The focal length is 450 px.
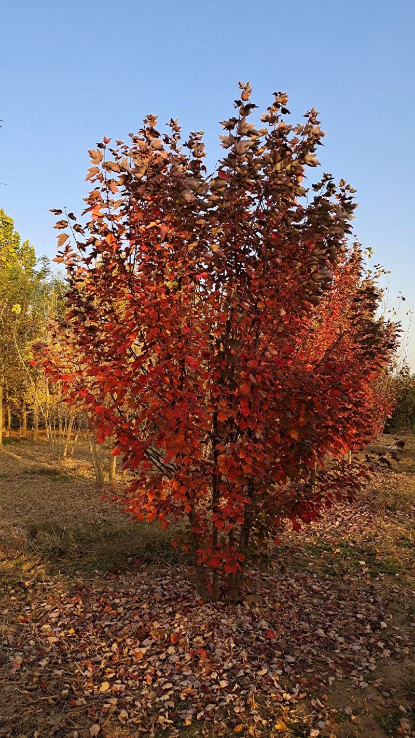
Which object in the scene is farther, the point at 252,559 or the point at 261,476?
the point at 252,559

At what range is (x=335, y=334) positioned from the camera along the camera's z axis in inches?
350

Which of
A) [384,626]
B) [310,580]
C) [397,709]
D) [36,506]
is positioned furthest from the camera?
[36,506]

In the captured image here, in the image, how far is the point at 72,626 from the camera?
422 centimetres

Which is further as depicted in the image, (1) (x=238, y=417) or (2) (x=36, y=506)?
(2) (x=36, y=506)

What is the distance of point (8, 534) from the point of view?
6051 millimetres

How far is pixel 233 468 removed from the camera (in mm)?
3629

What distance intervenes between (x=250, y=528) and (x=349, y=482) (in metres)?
1.08

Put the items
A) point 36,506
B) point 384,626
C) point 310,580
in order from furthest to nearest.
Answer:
1. point 36,506
2. point 310,580
3. point 384,626

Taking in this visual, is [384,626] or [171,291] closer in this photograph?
[171,291]

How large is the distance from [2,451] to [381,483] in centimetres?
1296

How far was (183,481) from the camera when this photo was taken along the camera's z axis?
146 inches

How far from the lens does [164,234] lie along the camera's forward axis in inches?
130

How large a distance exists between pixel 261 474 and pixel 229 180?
2.29 m

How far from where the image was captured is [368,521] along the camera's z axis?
25.2 ft

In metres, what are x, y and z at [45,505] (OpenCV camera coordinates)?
(-3.20, 2.69, 8.98)

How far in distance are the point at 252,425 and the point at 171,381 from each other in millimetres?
729

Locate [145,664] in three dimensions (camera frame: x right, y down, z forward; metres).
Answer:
(-0.50, 2.39, 3.67)

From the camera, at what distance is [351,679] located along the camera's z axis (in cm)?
355

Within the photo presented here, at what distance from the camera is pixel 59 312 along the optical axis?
14508 millimetres

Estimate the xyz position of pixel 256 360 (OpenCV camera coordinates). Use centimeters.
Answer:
(35, -6, 325)

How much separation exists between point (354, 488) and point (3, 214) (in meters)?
18.5

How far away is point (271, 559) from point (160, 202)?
15.3 ft
